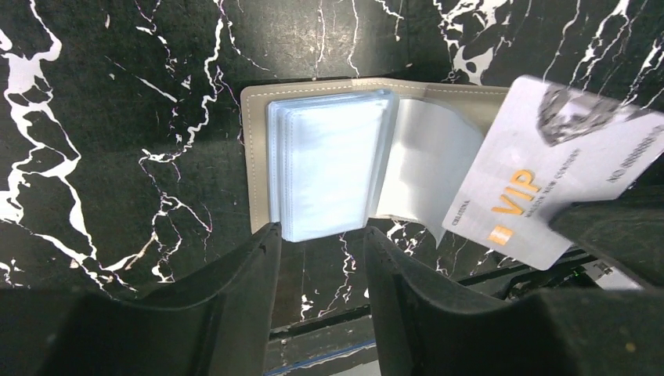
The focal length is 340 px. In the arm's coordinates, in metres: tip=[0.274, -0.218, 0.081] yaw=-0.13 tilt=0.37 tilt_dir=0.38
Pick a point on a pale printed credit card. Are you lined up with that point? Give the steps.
Pale printed credit card: at (570, 145)
Going straight down, the gripper lands at: (292, 170)
Offset right in the image ≈ 0.088 m
Offset up in the image ≈ 0.043 m
Image right, in the arm's axes = (cos(yaw), sin(yaw)) = (cos(-0.13), sin(-0.13)) = (0.992, -0.130)
Image up, in the arm's axes = (-sin(yaw), cos(yaw)) = (0.130, 0.992)
Move = offset right · image right + offset up · image up = 0.088 · (0.992, -0.130) + 0.043 · (0.130, 0.992) = (0.093, 0.031) m
Goal = tip + move = (0.274, -0.218) + (0.093, 0.031) = (0.367, -0.187) m
Length of the move = √(0.093² + 0.031²) = 0.098 m
Lined up (within 0.02 m)? 0.098 ≥ 0.02, so no
